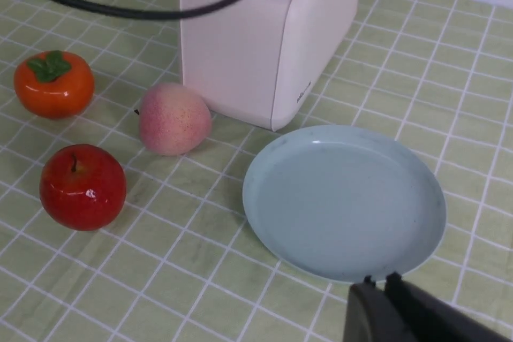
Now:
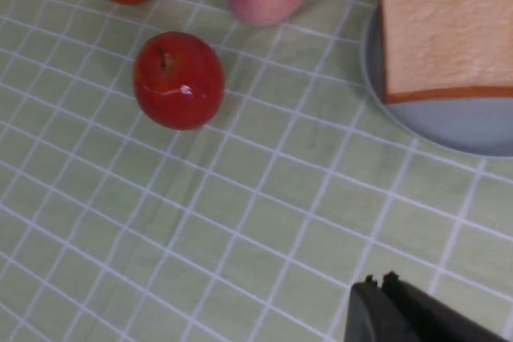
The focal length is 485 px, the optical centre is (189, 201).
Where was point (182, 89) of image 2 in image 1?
[88, 192]
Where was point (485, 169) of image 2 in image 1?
[331, 291]
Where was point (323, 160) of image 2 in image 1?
[202, 271]
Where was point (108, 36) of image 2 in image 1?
[19, 141]
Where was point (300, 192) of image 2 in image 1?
[179, 298]
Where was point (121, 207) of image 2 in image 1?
[0, 298]
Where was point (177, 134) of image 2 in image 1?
[73, 234]
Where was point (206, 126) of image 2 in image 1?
[102, 230]
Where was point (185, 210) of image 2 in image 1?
[67, 306]
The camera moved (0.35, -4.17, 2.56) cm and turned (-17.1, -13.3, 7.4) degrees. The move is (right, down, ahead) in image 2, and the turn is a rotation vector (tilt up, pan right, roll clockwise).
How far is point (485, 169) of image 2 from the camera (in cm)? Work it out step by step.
In image 1: (331, 291)
Lens distortion: small
Corrected for the turn = (331, 291) rotated by (17.1, 13.3, -7.4) degrees = (466, 118)
Disparity in y = 118 − 169 = -51 px
Pixels from centre = 118 − 201 = -83 px
Depth = (focal length × move down − pixels from centre × move ahead) / disparity = (485 × (-4.17) − (-83) × 2.56) / (-51) = (-2022.45 − (-212.48)) / (-51) = -1809.97 / (-51) = 35.5 cm
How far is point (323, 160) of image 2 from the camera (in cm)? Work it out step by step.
In image 1: (202, 271)
Lens distortion: small
Corrected for the turn = (202, 271) rotated by (17.1, 13.3, -7.4) degrees = (318, 115)
Disparity in y = 115 − 160 = -45 px
Pixels from centre = 115 − 201 = -86 px
Depth = (focal length × move down − pixels from centre × move ahead) / disparity = (485 × (-4.17) − (-86) × 2.56) / (-45) = (-2022.45 − (-220.16)) / (-45) = -1802.29 / (-45) = 40.1 cm
